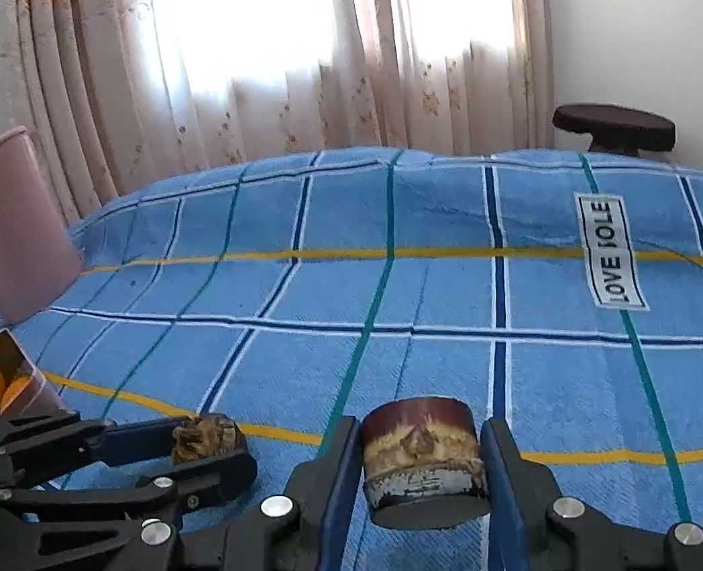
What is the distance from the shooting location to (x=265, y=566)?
0.059 metres

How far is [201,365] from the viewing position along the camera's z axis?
243 mm

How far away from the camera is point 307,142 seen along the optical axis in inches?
50.37

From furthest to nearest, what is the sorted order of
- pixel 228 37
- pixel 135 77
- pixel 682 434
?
pixel 228 37, pixel 135 77, pixel 682 434

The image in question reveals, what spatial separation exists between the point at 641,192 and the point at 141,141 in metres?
1.091

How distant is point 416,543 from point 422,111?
5.346 feet

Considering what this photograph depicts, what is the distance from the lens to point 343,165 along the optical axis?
1.113 ft

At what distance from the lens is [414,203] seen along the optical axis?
297mm

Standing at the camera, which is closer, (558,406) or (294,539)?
(294,539)

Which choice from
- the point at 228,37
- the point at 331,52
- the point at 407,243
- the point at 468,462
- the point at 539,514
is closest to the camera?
the point at 539,514

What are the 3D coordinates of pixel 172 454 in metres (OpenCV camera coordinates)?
(-0.090, 0.079, 0.175)

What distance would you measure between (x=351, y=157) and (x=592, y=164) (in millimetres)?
197

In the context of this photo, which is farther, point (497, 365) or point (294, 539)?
point (497, 365)

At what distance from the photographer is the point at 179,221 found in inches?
15.63

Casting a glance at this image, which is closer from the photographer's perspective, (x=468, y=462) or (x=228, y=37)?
(x=468, y=462)

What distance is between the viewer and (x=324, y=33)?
1187mm

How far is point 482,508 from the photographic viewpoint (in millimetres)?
91

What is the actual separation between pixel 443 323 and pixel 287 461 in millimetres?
115

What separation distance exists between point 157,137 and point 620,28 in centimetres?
221.2

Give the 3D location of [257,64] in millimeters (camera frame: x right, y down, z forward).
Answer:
(-303, -664, 1098)

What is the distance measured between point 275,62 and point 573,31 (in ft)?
5.694

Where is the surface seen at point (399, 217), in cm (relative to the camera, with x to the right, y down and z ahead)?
(3.5, -5.1, 30.1)

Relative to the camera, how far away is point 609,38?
161.0 cm
